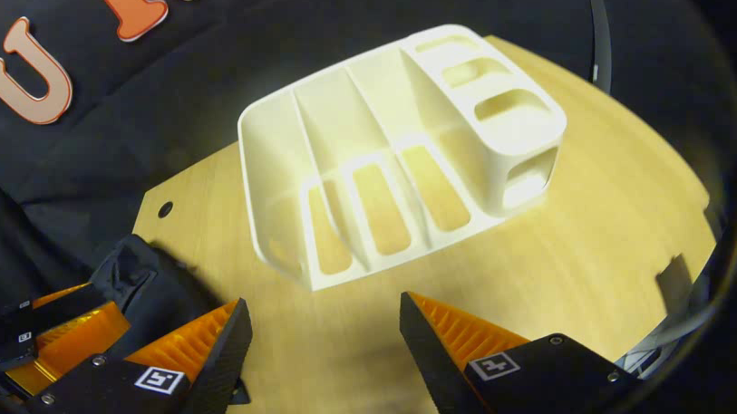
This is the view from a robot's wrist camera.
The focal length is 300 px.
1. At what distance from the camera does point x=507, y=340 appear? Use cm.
I'd estimate 9.8cm.
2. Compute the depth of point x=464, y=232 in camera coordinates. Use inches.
Its depth is about 13.5in.
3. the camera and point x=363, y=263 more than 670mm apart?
Nope
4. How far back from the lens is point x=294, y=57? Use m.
Roughly 0.471m from the viewpoint.
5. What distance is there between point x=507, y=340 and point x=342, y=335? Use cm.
Just about 25.7cm.
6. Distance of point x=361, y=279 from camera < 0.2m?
Nope
